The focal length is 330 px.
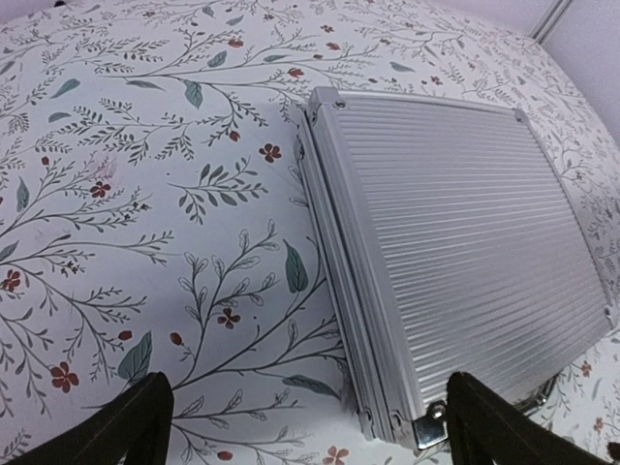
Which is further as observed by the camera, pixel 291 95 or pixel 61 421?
pixel 291 95

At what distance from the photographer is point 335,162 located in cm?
17.4

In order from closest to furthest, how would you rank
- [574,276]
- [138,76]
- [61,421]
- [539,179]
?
1. [61,421]
2. [574,276]
3. [539,179]
4. [138,76]

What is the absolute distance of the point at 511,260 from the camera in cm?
16.8

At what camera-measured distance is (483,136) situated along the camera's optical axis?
21.2 cm

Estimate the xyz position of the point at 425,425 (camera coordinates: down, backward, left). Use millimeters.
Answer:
(84, -118, -51)

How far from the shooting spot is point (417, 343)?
0.443 feet

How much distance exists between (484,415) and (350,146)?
145 mm

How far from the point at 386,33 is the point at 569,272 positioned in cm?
35.2

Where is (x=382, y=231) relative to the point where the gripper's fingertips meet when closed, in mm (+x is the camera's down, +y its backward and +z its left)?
(-50, -63, -36)

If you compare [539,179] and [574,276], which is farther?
[539,179]

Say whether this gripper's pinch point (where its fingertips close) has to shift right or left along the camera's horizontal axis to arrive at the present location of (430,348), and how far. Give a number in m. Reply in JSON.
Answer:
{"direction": "right", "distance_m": 0.055}

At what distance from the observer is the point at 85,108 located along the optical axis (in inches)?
8.89

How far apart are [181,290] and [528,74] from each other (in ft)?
2.02

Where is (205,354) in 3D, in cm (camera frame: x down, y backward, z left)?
(7.1, -17.1, 5.7)

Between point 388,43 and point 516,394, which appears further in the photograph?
point 388,43

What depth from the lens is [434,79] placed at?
1.124 feet

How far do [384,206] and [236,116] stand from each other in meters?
0.15

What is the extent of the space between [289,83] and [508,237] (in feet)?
0.73

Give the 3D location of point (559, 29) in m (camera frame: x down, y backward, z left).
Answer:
(-0.488, -0.544, -0.618)

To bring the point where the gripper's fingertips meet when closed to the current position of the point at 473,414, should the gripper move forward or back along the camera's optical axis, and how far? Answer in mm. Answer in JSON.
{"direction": "back", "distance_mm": 20}

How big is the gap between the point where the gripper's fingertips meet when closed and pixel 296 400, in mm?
89

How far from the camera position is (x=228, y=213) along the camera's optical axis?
8.36 inches

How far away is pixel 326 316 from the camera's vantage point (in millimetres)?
196

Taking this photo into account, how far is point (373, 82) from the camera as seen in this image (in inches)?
12.21

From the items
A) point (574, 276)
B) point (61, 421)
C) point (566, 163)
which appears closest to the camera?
point (61, 421)
